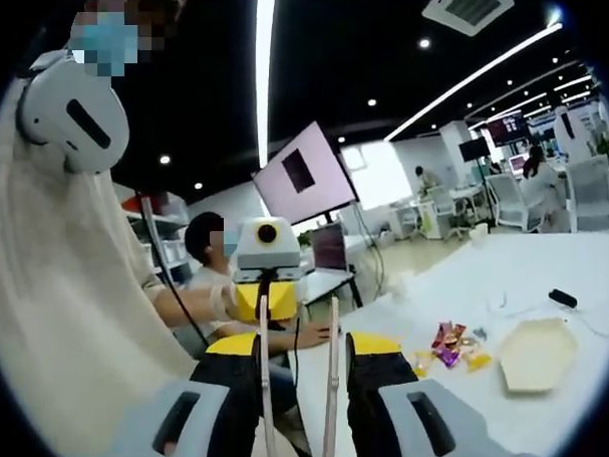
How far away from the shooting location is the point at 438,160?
16.968 ft

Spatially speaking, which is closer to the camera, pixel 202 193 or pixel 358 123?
pixel 358 123

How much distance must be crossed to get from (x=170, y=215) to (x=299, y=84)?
271.8cm

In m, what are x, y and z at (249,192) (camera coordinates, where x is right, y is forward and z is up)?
(-1.228, 4.588, 0.810)

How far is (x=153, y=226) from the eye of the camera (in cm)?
169.9

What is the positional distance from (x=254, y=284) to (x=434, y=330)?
0.533m

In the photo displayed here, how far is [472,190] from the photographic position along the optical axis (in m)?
2.861

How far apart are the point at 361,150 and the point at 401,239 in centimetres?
251.8

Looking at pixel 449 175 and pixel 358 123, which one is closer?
pixel 358 123

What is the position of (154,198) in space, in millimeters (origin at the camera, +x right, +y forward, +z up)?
(-2502, 2872, 523)

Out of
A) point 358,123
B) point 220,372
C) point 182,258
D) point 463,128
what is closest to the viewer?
point 220,372

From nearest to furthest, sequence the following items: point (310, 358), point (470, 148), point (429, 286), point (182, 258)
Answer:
point (310, 358), point (429, 286), point (182, 258), point (470, 148)

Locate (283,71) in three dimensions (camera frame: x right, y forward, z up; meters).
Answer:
(-0.261, 2.128, 1.970)

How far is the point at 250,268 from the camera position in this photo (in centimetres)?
24.3

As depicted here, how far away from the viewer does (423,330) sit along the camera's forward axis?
486 millimetres

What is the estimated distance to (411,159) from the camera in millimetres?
5189

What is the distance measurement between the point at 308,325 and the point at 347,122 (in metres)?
4.164

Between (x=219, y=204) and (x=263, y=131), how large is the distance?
247.6 cm

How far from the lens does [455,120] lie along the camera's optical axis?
4.370 meters

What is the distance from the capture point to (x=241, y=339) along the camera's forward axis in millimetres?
89

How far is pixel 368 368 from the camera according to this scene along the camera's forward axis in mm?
65

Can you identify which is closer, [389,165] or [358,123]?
[358,123]

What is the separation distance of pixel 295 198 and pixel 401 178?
198.85 inches
